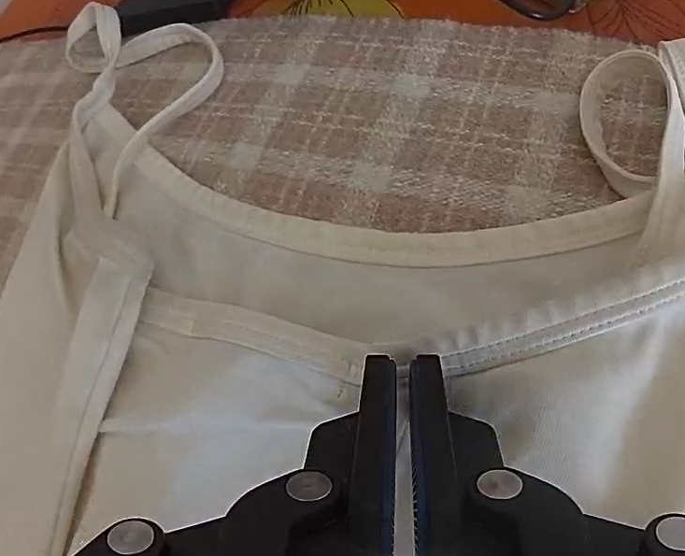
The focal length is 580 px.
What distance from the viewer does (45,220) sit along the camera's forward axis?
0.622 ft

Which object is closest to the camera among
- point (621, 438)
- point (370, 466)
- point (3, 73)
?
point (370, 466)

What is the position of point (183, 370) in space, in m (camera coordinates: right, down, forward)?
(-0.046, 0.027, 0.160)

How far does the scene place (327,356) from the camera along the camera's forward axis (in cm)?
15.0

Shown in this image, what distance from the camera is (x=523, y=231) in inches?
5.93

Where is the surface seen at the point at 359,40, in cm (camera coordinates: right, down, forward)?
(0.5, -8.9, 20.3)

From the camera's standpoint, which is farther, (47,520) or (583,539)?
(47,520)

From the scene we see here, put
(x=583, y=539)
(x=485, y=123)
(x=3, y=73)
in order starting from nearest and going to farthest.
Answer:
1. (x=583, y=539)
2. (x=485, y=123)
3. (x=3, y=73)

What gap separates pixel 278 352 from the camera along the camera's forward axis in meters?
0.15

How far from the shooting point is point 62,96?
0.828ft

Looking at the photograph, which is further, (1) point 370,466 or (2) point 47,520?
(2) point 47,520

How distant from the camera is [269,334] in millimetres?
157

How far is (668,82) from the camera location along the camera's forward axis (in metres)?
0.14

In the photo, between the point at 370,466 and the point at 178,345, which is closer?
the point at 370,466

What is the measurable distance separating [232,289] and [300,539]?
0.11 meters

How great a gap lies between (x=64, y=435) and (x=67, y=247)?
6.3 centimetres

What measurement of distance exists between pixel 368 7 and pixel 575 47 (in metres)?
0.09

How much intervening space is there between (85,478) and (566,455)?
0.13 meters

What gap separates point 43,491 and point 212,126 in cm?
14.2

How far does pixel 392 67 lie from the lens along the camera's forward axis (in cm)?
19.3

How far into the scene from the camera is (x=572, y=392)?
4.66 inches

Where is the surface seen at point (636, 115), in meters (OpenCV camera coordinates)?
(0.092, -0.050, 0.158)

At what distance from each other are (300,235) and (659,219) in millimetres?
103
